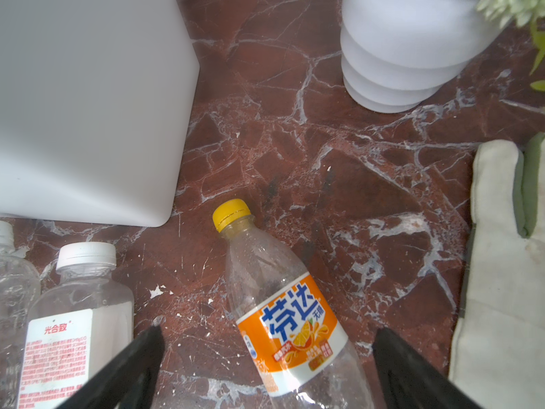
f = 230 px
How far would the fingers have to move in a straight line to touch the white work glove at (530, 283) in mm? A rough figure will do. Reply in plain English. Distance from the fingertips to the white work glove at (530, 283): 213 mm.
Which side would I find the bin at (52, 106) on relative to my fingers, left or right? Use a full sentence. To reach the bin at (52, 106), the hand has to go left.
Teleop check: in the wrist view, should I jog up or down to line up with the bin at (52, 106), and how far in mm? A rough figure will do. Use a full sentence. Seen from the wrist camera, the bin at (52, 106) sits off the gripper axis vertically, at 78 mm up.
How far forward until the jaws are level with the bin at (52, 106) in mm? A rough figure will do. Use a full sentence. The gripper's remaining advance to be level with the bin at (52, 106) is 60 mm.
